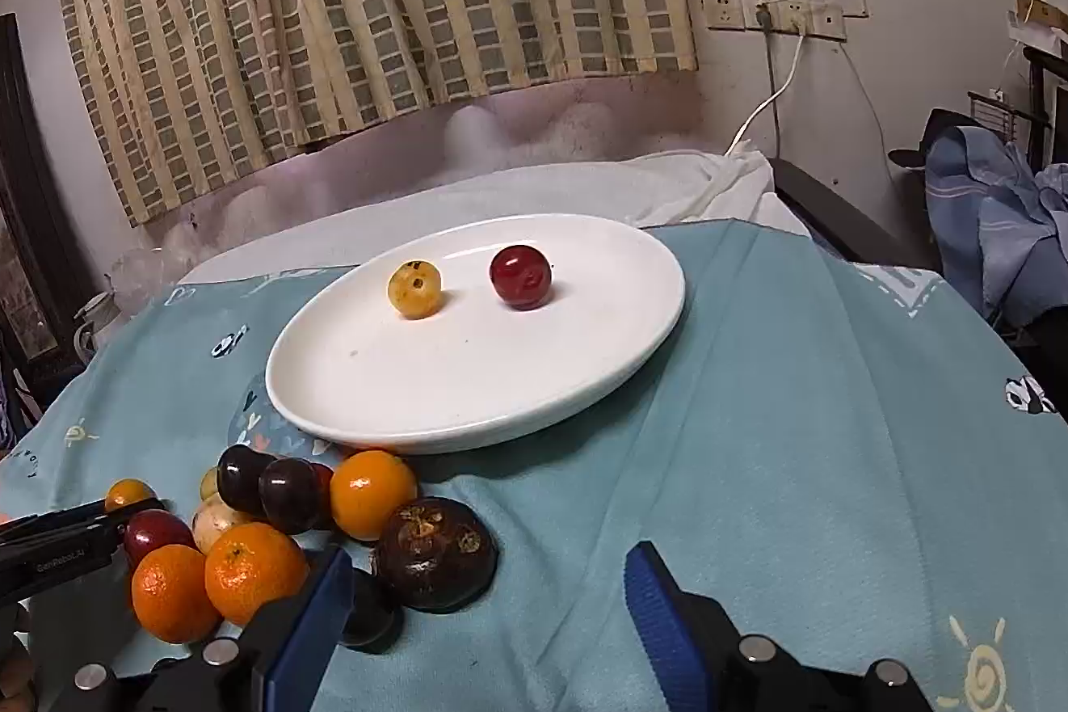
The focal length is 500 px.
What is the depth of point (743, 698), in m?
0.061
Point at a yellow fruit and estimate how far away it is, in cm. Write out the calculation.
Position in the image: (416, 287)
Edge pixels: (387, 295), (441, 285)
Span in the image = √((441 - 387)² + (295 - 285)²) = 55 px
True span ≈ 3.8 cm
Distance = focal length × true span / span in the image = 500 × 3.8 / 55 = 34.5 cm
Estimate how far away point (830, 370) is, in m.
0.187
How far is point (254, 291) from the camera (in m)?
0.481
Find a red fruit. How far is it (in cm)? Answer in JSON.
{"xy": [521, 275], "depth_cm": 29.7}
